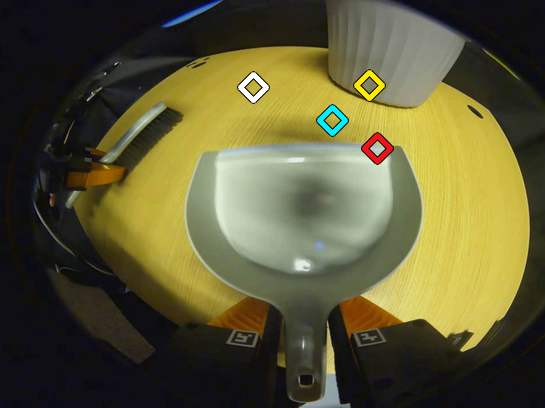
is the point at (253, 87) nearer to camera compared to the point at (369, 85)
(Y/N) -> N
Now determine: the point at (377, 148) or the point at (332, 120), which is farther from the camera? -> the point at (332, 120)
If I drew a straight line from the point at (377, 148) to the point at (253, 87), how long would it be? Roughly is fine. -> around 236 mm
